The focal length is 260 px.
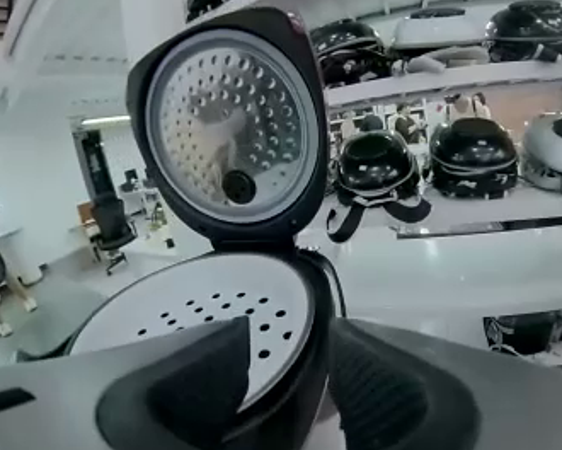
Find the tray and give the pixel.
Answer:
[191, 316]

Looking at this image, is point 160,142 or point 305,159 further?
point 160,142

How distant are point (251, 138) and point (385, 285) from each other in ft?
3.388

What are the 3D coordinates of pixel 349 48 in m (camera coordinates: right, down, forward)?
(0.216, -0.547, 0.680)

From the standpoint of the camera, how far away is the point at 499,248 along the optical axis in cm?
107.0

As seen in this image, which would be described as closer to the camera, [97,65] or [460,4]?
[460,4]

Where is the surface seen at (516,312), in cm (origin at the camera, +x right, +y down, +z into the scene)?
(86.6, 35.1, 74.0)

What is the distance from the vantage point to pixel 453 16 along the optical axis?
0.518 meters

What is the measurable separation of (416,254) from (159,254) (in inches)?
62.29

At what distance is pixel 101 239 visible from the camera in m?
3.586

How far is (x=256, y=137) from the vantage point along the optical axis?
11.38 inches

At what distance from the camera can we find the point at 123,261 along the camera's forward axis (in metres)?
3.596

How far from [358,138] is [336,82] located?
29.7cm

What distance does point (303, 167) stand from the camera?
0.284 m

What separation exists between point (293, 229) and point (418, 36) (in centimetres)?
71.9

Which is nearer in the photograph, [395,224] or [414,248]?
[395,224]

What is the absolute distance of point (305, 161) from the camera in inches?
11.02

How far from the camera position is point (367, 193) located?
874 mm
